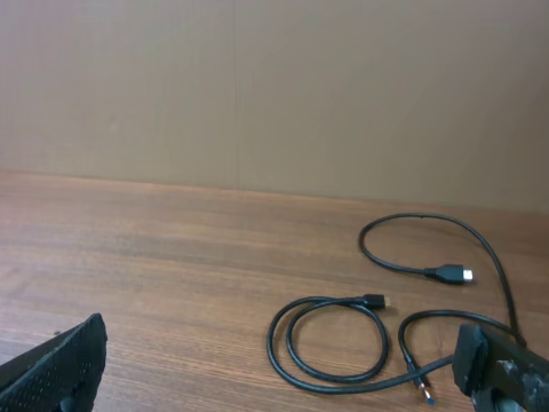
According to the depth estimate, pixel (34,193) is 65.1 centimetres from the camera.
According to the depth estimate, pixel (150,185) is 68.1 centimetres from the camera.
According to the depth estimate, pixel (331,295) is 39.8 centimetres from the camera.
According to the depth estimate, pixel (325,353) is 32.8 centimetres from the camera.
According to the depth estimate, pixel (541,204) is 57.2 centimetres from the camera.
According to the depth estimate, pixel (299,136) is 60.5 centimetres from the camera.
